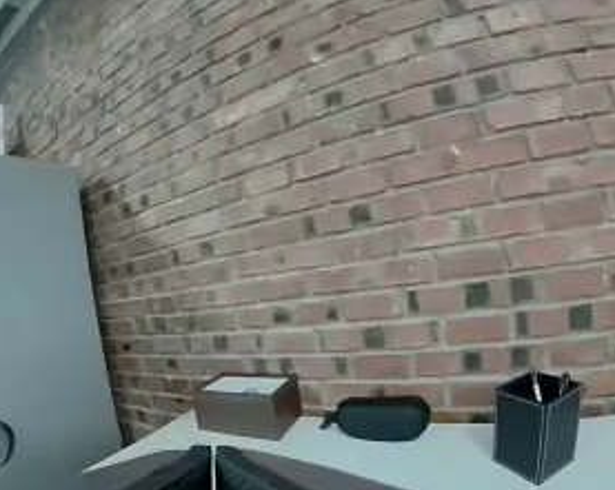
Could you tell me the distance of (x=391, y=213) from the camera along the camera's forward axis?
25.28 inches

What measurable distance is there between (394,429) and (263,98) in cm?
70.3

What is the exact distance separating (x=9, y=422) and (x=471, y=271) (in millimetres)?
1038

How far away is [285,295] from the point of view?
2.339 ft

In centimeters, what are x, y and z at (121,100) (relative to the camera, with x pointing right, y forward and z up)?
(-53.5, 88.1, 45.6)

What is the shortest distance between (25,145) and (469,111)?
156.9 cm

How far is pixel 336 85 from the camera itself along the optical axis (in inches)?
26.45

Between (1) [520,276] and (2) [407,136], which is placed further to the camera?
(2) [407,136]

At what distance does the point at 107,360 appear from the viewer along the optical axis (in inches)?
36.24

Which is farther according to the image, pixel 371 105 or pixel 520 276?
pixel 371 105

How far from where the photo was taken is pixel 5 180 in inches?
24.97

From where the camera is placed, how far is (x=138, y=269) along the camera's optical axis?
2.826ft

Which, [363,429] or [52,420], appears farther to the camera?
[52,420]

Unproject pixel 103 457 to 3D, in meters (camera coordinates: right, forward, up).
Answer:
(-0.564, 0.733, -0.623)

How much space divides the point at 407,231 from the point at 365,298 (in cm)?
14.6

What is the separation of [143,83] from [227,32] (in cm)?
29.5

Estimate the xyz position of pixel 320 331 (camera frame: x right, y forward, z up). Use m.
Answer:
(0.031, 0.686, -0.176)

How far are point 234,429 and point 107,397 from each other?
0.486 metres

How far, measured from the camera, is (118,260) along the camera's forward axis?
2.916 ft

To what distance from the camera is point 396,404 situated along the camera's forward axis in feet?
1.809

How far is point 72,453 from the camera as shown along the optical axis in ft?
2.119
